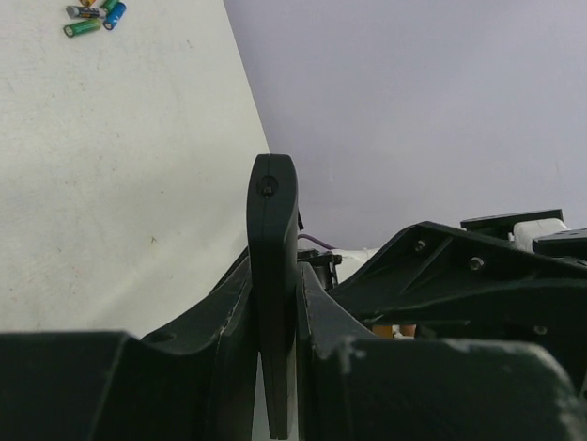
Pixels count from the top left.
| true distance the surface at (326, 165) to the surface at (323, 210) | 10.6 cm |
| the surface at (115, 274) or the surface at (323, 210) in front | the surface at (115, 274) |
| d(the surface at (317, 266), the surface at (115, 274)) | 26.0 cm |
| camera proximity the surface at (579, 87) vs the surface at (317, 266) | the surface at (317, 266) |
| estimated depth of the surface at (326, 165) | 79.6 cm |
| depth at the surface at (407, 210) | 80.1 cm |
| the surface at (407, 210) / the surface at (579, 87) distance | 36.4 cm |
